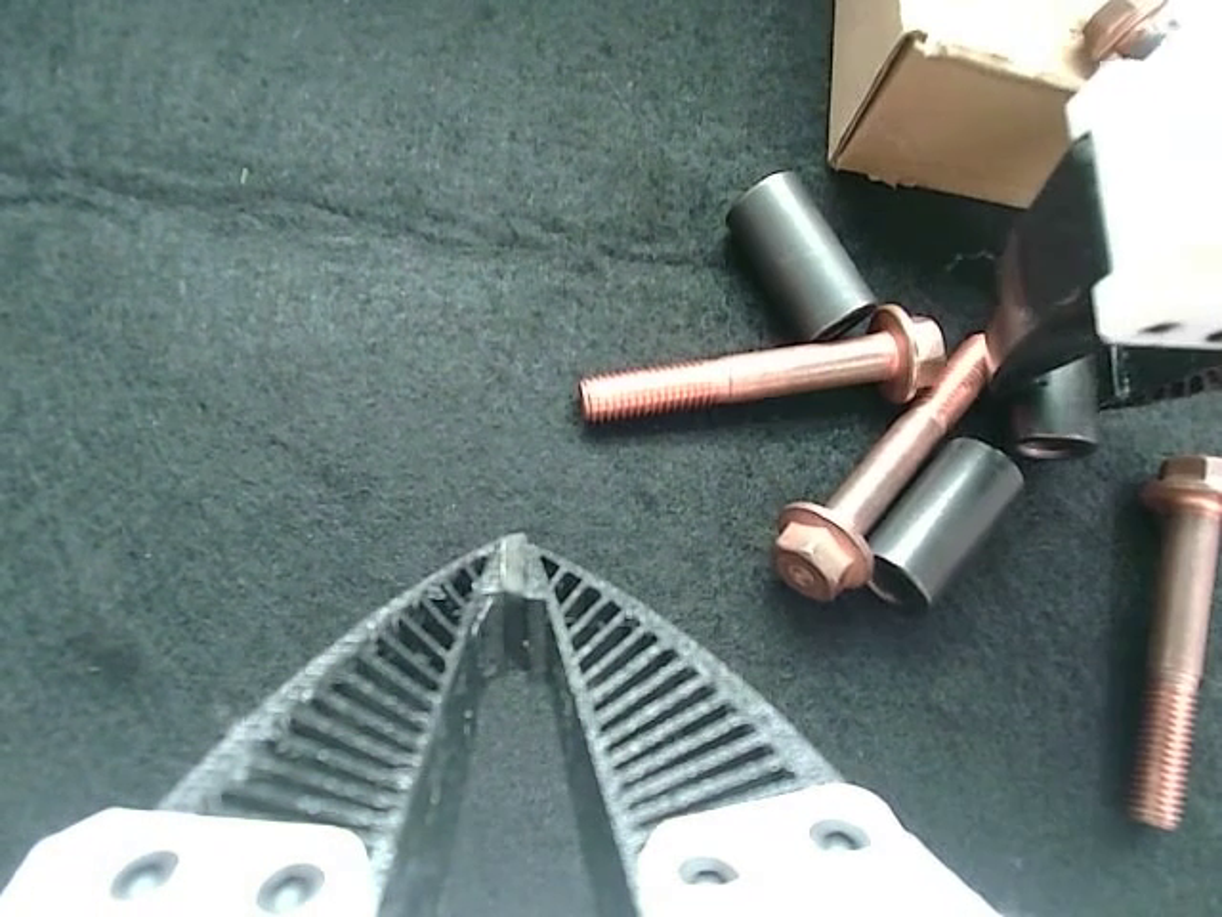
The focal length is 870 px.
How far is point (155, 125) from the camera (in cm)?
18.3
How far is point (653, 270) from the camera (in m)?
0.191
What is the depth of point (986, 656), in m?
0.175
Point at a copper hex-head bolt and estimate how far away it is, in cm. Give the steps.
Position in the image: (1186, 491)
Edge pixels: (1169, 830), (1183, 457)
Apparent size = sqrt((1183 - 1169)^2 + (830 - 457)^2) = 373 px
Actual size ≈ 7.4 cm
Depth = focal length * actual size / apparent size = 870 * 7.4 / 373 = 17.3 cm
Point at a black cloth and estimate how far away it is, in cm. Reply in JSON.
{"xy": [329, 243], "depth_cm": 18.0}
